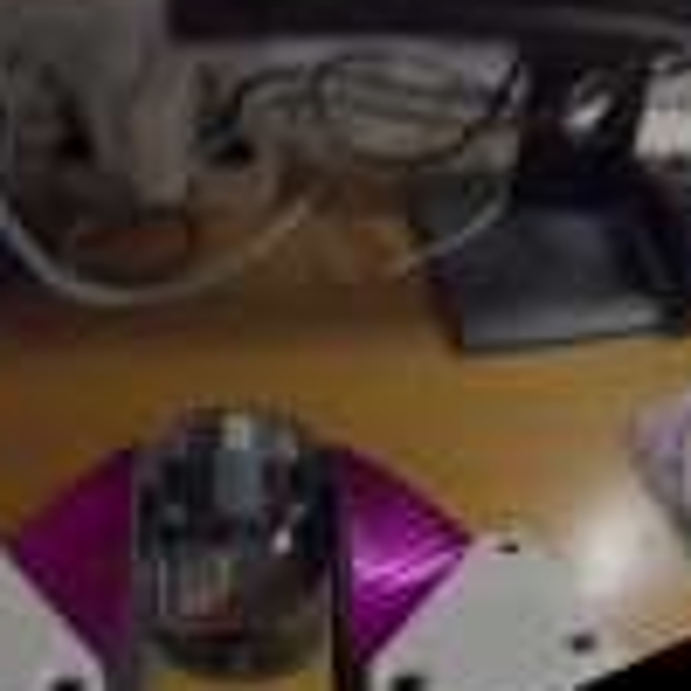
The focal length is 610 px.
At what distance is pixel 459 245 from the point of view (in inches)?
16.46

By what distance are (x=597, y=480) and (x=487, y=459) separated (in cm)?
6.6

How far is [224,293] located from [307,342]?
67 mm

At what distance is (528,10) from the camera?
23.9cm

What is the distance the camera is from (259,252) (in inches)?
16.39

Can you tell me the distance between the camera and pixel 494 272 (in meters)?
0.40

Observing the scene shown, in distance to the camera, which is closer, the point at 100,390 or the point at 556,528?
the point at 556,528

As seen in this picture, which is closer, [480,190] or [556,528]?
[556,528]

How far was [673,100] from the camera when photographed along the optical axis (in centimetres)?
52.4

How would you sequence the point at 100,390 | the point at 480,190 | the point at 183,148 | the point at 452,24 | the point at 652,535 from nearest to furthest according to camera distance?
the point at 452,24 → the point at 652,535 → the point at 100,390 → the point at 183,148 → the point at 480,190

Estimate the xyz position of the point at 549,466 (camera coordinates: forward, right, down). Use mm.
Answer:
(314, 112, 69)

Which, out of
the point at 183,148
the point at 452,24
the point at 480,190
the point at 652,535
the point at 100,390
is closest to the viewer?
the point at 452,24

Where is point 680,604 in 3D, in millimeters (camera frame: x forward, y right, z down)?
(253, 179, 144)

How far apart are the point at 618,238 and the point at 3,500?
1.465ft

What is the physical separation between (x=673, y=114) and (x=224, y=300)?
1.537ft

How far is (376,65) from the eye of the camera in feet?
1.67

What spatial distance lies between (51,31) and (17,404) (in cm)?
32.7

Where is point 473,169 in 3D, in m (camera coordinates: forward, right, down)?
(0.484, 0.110, -0.142)

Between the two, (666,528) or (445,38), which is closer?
(445,38)

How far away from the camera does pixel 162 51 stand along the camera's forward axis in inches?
15.45

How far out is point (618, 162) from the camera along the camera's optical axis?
423 mm

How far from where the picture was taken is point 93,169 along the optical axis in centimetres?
42.2

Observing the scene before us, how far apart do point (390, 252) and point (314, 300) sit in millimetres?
74
